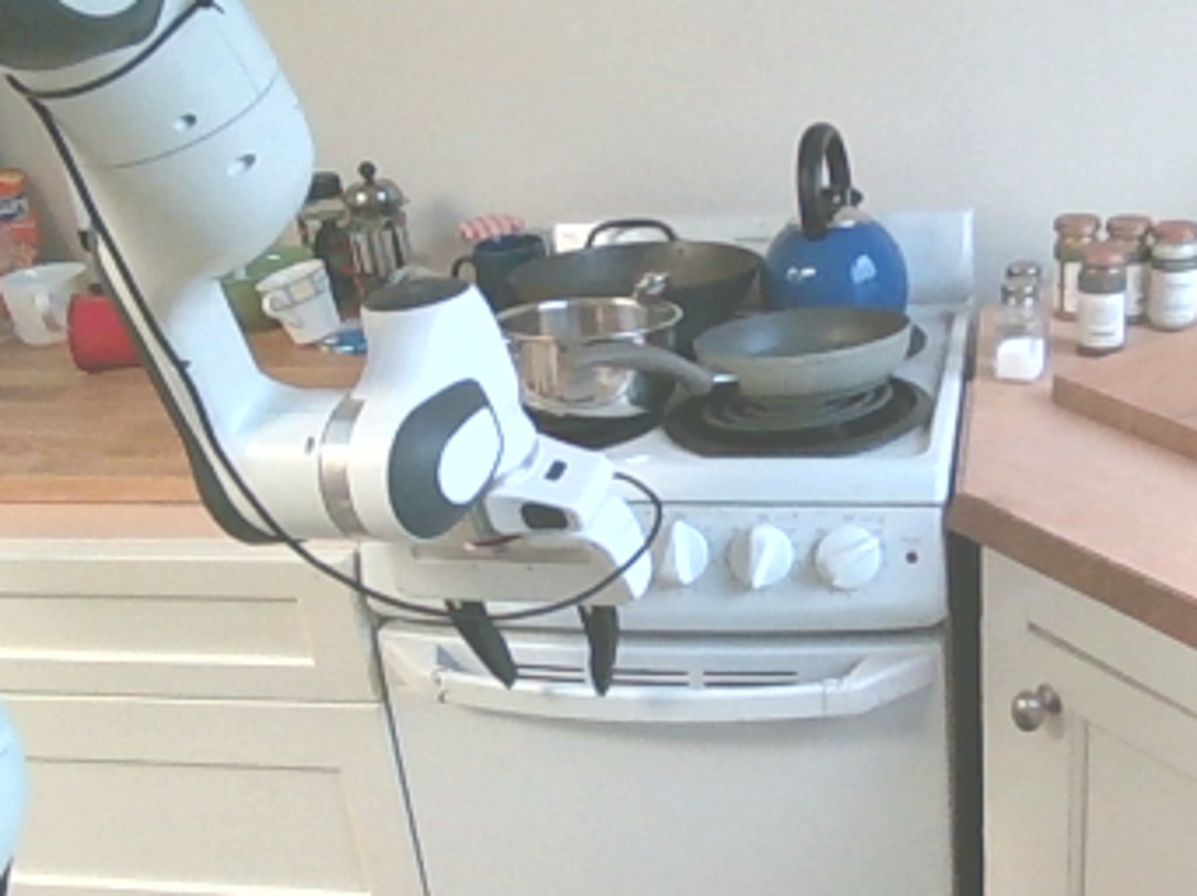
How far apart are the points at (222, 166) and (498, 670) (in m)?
0.52
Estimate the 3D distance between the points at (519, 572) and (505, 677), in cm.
12.8
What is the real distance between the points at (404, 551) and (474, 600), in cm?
6.4
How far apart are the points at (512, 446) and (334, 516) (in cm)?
13.8
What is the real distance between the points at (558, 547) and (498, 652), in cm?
14.6
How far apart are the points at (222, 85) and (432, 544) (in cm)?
43.1
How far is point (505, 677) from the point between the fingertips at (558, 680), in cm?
4.1
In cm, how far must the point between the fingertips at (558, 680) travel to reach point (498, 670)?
4.7
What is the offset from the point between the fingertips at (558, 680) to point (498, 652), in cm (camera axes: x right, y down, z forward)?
-4.4, -2.3, -0.9
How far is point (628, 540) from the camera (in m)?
0.96
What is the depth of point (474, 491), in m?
0.84
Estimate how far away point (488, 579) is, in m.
1.00
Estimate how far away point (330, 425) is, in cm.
81.8
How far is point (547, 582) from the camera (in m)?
0.98
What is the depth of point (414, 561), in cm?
100.8
